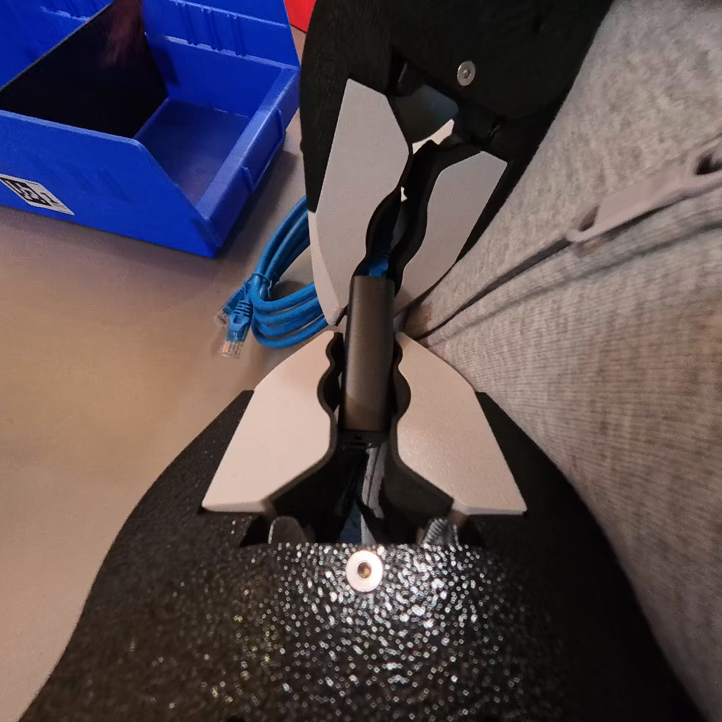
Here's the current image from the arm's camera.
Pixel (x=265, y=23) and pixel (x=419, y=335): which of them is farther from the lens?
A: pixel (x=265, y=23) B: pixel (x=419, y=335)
A
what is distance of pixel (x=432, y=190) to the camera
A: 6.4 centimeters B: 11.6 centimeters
B
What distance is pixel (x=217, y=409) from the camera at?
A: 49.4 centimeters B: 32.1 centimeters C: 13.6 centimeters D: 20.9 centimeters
D
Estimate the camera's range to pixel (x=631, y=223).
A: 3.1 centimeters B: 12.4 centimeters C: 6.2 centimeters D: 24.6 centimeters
C
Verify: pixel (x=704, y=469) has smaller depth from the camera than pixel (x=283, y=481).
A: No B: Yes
B
